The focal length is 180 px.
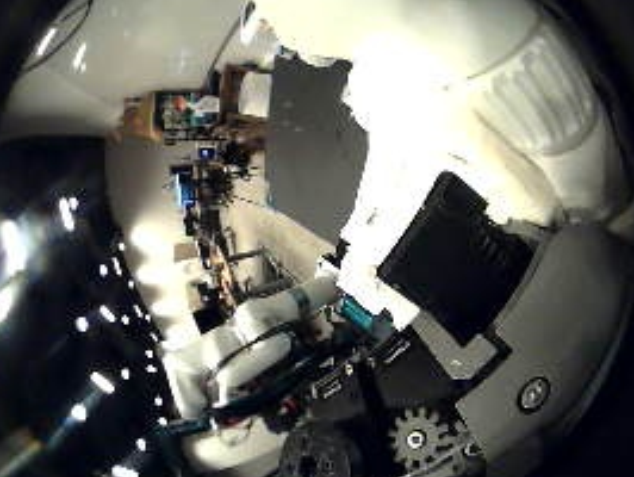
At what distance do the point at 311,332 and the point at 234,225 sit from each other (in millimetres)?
3015

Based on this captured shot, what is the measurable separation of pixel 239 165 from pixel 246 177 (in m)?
0.28

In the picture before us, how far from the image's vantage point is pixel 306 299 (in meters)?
0.52

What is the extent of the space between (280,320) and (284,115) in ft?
2.10

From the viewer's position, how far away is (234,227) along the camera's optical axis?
4.05 metres

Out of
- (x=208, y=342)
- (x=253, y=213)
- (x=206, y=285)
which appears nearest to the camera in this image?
(x=208, y=342)

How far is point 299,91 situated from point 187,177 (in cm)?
465.4

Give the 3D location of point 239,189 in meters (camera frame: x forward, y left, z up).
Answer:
(3.390, 1.585, 0.984)

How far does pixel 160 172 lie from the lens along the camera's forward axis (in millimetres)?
3788

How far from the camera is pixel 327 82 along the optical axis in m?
0.35

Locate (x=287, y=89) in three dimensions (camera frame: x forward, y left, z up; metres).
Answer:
(0.479, 0.099, 0.502)

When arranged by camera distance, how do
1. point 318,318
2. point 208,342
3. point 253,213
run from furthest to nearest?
point 253,213
point 318,318
point 208,342

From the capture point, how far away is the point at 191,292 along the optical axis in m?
4.75

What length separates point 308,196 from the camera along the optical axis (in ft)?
1.68

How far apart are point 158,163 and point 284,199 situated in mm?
5645

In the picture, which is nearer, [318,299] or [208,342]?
[208,342]

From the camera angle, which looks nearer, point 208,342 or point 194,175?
point 208,342

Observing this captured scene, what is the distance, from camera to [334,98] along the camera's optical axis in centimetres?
35.7

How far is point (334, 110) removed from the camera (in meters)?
0.37

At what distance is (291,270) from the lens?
2.31 meters

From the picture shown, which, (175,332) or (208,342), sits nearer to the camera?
(208,342)

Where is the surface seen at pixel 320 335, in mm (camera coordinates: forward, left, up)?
(2076, -49, -1191)

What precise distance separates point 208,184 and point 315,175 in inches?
163.56
